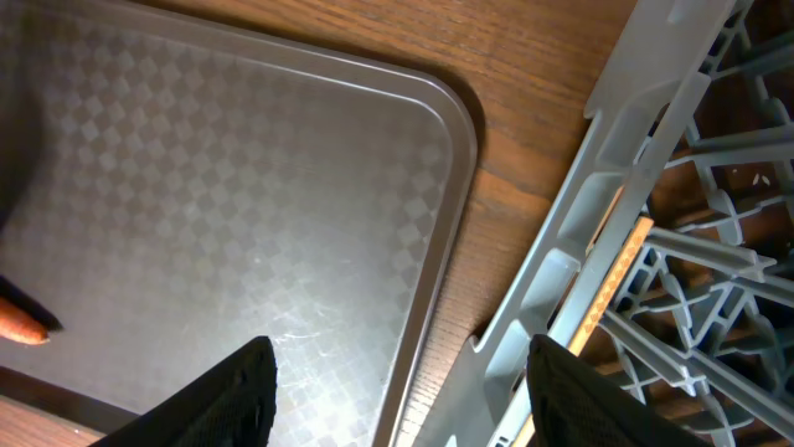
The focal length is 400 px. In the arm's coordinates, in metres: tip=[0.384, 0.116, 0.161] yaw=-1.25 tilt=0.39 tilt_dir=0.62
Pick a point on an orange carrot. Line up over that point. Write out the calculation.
Orange carrot: at (22, 329)
Spot straight below the gripper: (425, 262)
Gap right in the picture ≈ -0.294 m
Gap up in the picture ≈ -0.057 m
Picture right, in the arm's axes = (cos(yaw), sin(yaw)) = (cos(-1.25), sin(-1.25)) = (0.315, -0.949)
Picture up, in the arm's axes = (-sin(yaw), cos(yaw)) = (0.949, 0.315)
Move = gap right * picture right + gap up * picture up = -0.294 * (0.315, -0.949) + (-0.057) * (0.949, 0.315) = (-0.147, 0.261) m
Goal = tip + move = (0.384, 0.116) + (-0.147, 0.261) = (0.237, 0.377) m
Distance to move = sqrt((-0.147)^2 + 0.261^2) = 0.300 m
Already lined up (within 0.02 m)? 0.300 >= 0.02, so no
